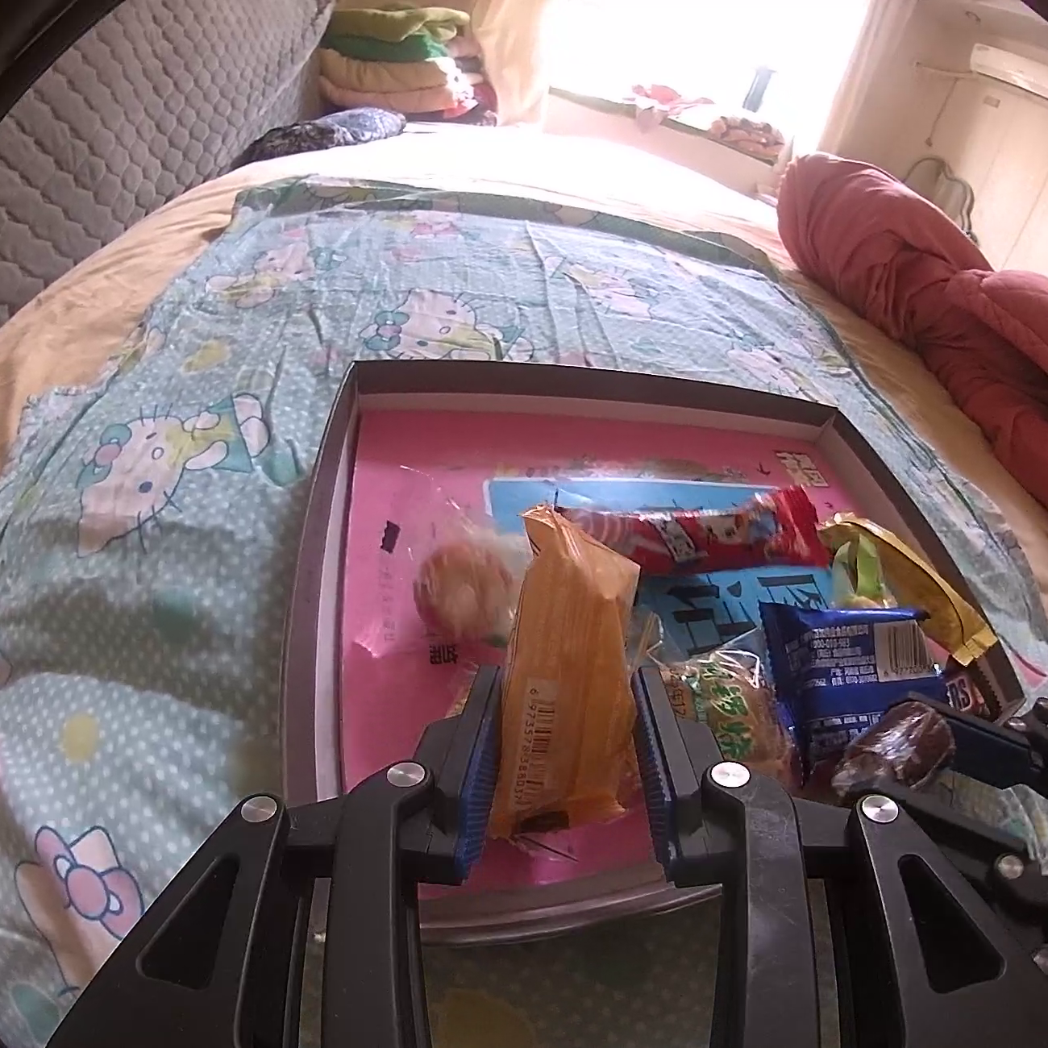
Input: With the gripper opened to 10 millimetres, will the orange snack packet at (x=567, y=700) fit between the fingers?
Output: no
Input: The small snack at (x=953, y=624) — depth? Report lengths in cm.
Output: 17 centimetres
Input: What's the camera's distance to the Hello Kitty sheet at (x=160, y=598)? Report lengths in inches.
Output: 5 inches
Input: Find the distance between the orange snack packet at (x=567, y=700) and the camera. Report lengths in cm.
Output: 10 centimetres
